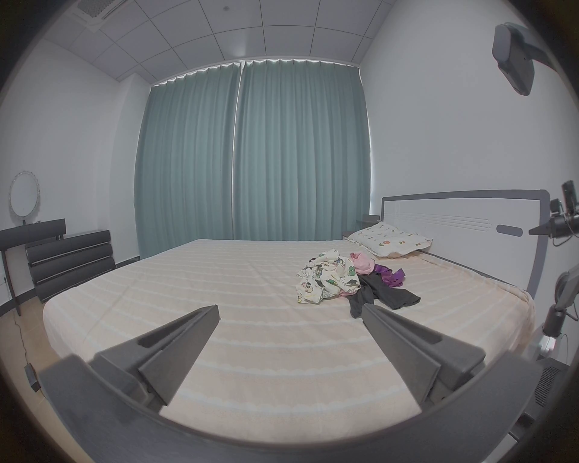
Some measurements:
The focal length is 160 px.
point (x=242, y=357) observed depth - 0.271 m
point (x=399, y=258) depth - 0.906 m
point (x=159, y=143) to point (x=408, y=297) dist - 2.954 m
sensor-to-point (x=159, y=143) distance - 1.624 m
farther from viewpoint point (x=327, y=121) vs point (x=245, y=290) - point (x=327, y=121)
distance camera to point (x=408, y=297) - 0.445 m
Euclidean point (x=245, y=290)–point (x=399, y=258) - 0.968 m
